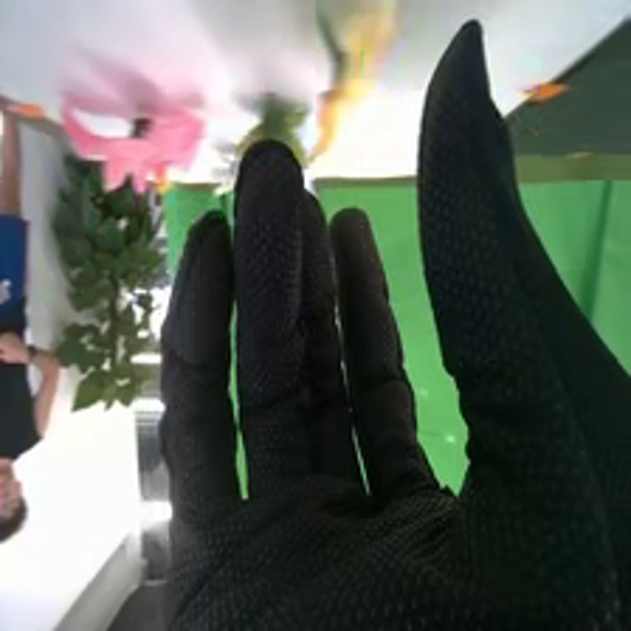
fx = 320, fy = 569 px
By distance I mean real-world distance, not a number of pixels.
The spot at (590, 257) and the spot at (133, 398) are 3.162 meters apart.
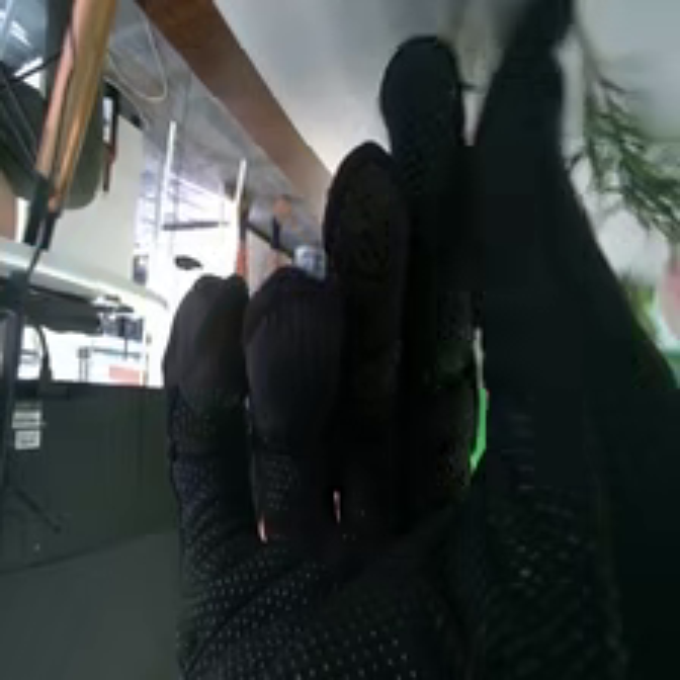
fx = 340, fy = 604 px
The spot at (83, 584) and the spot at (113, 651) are 0.087 meters apart.
